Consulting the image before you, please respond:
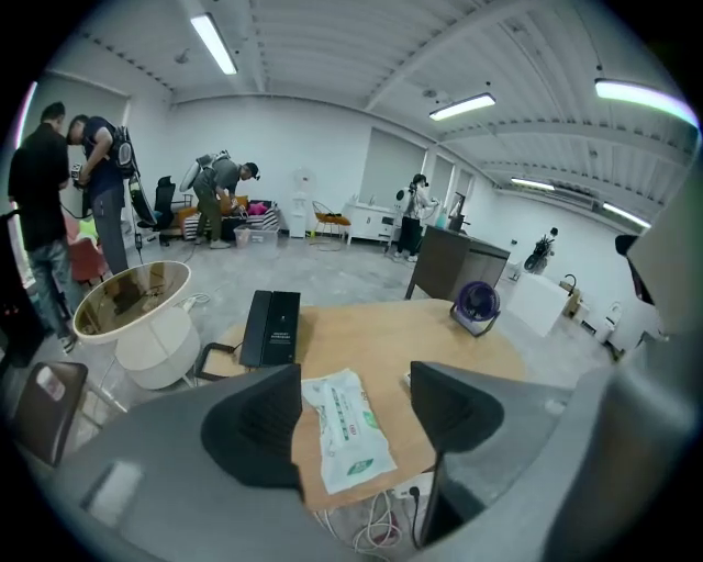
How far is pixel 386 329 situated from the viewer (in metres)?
0.492

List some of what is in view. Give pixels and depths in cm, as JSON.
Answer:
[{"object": "wipes pack", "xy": [343, 429], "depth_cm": 18.9}]

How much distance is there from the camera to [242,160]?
2208 millimetres

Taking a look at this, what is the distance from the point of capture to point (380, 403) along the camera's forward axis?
0.287m

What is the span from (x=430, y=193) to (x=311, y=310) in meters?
4.365

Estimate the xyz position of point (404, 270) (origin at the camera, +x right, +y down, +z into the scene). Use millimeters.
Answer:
(734, -188, 2353)

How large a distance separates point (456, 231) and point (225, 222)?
3.072 metres

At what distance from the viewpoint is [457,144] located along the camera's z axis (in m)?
2.763

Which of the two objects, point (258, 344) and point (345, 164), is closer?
point (258, 344)

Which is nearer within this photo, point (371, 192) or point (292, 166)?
point (292, 166)

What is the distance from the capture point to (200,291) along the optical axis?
43.24 inches

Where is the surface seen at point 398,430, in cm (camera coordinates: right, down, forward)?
(8.0, 27.0, 23.8)

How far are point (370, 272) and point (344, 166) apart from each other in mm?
2290

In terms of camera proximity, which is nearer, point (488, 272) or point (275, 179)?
point (488, 272)

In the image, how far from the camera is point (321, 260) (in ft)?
6.975

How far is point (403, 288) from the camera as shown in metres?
1.830

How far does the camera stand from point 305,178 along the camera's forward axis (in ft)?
8.440

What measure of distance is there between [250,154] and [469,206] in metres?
5.428
